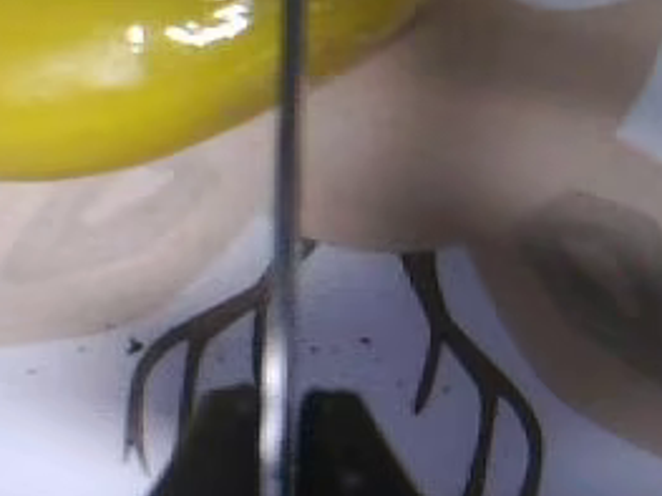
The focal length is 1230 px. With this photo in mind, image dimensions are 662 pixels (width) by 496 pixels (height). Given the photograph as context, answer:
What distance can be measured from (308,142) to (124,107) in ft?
0.125

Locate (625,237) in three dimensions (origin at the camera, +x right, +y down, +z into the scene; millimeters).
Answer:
(46, -2, 198)

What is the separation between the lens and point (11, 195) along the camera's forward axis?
0.645ft

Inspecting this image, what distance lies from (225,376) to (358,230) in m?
0.032

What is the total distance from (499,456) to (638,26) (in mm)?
71

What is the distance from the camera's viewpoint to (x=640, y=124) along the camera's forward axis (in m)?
0.196

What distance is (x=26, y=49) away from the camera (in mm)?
164

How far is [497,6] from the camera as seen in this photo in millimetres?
194

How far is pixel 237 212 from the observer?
0.645 feet

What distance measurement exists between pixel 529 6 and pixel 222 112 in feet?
0.180

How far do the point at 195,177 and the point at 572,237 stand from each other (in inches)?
2.38

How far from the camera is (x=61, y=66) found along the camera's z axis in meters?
0.164

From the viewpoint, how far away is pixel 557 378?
0.656ft

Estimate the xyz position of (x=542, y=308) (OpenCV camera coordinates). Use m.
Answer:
(0.033, 0.009, 0.199)

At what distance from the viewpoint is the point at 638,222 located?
19.8 cm

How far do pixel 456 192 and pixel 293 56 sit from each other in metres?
0.042

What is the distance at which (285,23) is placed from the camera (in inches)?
6.34

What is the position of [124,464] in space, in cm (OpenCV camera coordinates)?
(-3.3, 3.5, 20.1)
